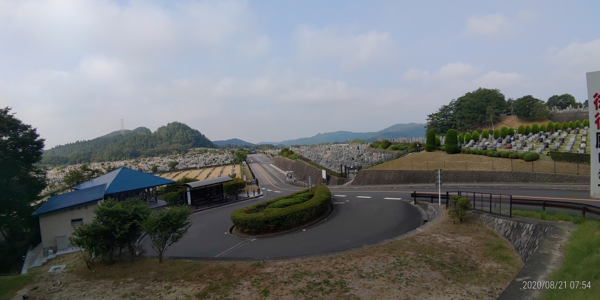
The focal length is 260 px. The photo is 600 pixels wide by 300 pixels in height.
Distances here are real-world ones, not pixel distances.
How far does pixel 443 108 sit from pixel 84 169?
2639 inches

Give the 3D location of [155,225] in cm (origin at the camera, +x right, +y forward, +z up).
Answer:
(-452, 825, -237)

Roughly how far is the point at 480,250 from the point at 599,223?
2734mm

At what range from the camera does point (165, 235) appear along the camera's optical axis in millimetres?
8609

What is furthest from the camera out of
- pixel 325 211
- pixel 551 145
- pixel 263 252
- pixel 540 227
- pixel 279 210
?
pixel 551 145

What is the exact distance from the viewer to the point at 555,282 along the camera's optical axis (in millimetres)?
4926

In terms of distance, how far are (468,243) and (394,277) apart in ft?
12.0

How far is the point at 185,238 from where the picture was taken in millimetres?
12508

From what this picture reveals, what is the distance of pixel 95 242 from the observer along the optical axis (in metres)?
8.27

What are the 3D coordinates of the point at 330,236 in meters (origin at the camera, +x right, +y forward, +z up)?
(1.30, 11.27, -3.68)

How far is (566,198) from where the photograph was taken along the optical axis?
41.8 feet

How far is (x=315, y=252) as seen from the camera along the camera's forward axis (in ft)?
30.9

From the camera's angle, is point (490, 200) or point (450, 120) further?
point (450, 120)

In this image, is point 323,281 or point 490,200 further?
point 490,200

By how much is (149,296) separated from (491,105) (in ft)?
226

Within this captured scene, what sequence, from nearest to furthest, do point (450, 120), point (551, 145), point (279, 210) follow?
1. point (279, 210)
2. point (551, 145)
3. point (450, 120)

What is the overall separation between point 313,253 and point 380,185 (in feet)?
62.0

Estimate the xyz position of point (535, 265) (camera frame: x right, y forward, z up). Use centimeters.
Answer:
(509, 569, -250)

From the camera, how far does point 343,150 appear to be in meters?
49.3

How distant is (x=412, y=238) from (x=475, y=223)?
3.10m

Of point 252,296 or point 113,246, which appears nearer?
point 252,296

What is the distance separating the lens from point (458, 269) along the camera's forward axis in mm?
6781

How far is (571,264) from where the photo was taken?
5.33 m
